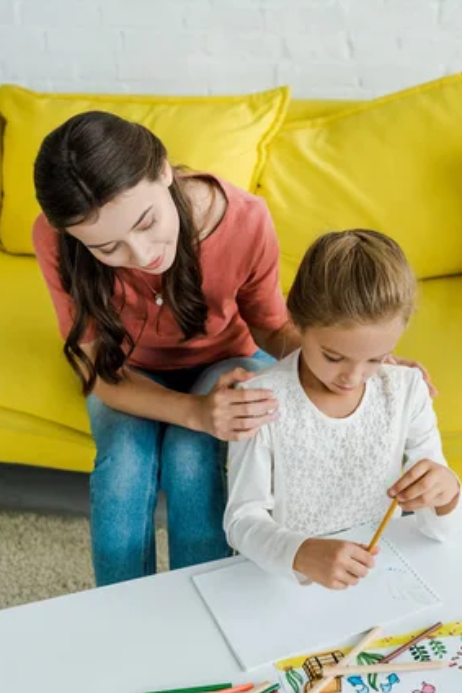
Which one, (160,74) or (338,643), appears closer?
(338,643)

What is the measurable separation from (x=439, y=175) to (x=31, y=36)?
44.5 inches

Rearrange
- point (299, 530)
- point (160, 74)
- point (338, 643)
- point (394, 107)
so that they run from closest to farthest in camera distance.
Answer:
1. point (338, 643)
2. point (299, 530)
3. point (394, 107)
4. point (160, 74)

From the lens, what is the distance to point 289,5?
2105 mm

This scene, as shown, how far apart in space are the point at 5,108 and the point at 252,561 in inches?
52.3

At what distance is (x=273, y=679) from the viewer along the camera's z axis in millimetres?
891

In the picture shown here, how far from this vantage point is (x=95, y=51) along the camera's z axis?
226 cm

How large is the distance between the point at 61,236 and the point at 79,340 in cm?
16

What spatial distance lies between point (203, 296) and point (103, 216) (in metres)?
0.30

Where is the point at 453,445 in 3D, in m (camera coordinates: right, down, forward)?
(0.37, 0.16, 1.50)

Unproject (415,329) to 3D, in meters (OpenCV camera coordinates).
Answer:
(0.34, -0.03, 1.65)

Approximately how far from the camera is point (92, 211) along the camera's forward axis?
104 cm

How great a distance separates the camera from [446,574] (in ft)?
3.37

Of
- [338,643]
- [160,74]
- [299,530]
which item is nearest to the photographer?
[338,643]

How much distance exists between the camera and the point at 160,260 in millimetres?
1146

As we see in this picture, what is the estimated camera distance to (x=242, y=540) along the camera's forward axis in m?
1.06

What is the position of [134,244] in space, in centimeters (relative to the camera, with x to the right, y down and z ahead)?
(-11, -12, 108)

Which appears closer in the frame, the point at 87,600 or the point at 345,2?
the point at 87,600

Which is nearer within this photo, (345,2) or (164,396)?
(164,396)

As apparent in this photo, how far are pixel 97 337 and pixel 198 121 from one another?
74 cm

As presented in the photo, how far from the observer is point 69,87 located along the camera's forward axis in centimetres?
232

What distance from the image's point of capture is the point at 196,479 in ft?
4.13

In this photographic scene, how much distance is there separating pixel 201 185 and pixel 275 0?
0.99 metres
